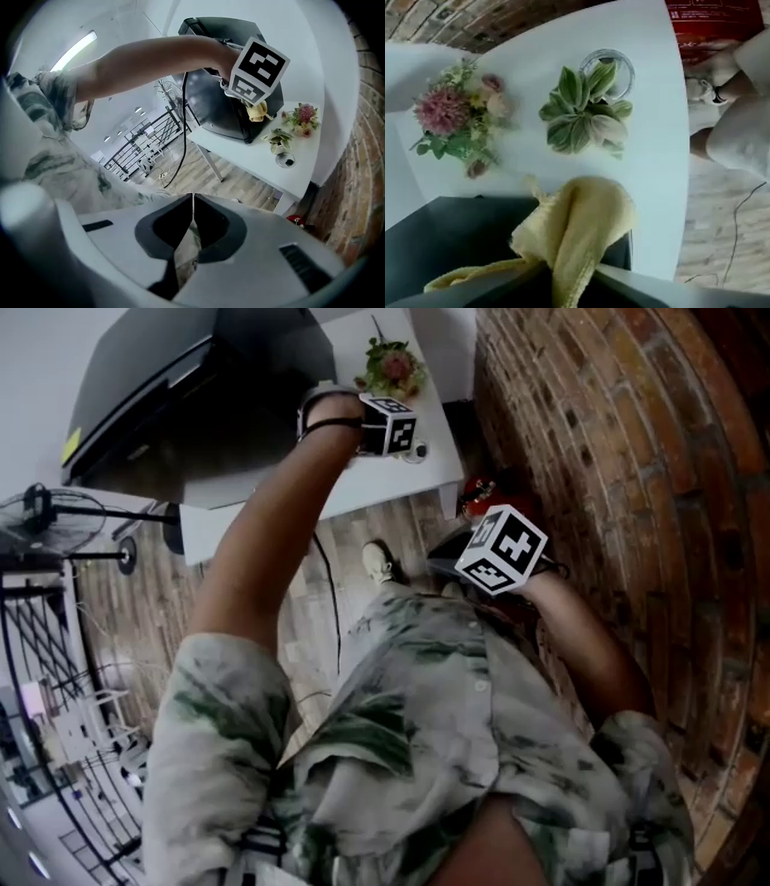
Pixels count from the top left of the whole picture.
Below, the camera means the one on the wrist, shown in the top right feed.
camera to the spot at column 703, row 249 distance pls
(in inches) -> 42.4
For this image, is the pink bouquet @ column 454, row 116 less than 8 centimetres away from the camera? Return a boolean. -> False
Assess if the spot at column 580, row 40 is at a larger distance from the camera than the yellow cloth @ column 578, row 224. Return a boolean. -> True
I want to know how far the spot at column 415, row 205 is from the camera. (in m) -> 0.327
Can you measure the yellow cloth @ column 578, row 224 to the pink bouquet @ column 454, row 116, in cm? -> 19.8
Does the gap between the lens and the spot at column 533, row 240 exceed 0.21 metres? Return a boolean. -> False
